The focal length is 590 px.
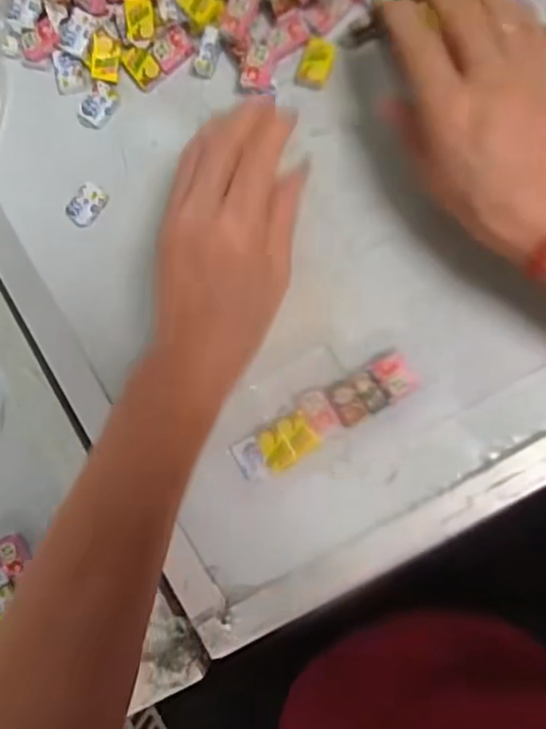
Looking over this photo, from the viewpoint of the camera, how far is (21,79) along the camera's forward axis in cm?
39.7

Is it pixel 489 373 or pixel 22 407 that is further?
pixel 22 407

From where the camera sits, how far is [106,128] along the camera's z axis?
0.385 metres

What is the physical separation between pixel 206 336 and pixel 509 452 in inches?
7.53

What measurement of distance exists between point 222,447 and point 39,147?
231 millimetres

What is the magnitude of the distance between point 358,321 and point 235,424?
99 millimetres

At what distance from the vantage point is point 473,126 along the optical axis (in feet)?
0.846

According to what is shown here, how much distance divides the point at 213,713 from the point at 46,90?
1.653 ft

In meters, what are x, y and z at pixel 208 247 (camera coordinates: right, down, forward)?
(-0.029, -0.054, 0.273)

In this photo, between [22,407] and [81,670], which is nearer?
[81,670]

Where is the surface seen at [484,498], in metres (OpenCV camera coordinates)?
(0.124, 0.078, 0.343)

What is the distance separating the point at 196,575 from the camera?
389mm

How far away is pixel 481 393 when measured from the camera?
34.3 centimetres

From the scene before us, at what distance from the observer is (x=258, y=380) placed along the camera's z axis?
37.2cm

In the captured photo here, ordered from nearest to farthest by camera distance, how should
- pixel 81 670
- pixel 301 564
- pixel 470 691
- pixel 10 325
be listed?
pixel 81 670 < pixel 470 691 < pixel 301 564 < pixel 10 325

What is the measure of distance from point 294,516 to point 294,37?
0.291 meters

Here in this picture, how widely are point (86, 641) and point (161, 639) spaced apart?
14.8 centimetres

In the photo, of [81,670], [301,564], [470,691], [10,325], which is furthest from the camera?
[10,325]

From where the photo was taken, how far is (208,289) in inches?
10.80

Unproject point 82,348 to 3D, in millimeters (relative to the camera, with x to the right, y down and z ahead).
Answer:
(-125, -11, 401)

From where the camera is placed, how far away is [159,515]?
0.919 ft

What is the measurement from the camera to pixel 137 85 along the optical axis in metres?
0.376

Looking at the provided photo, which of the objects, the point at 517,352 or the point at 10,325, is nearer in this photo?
the point at 517,352
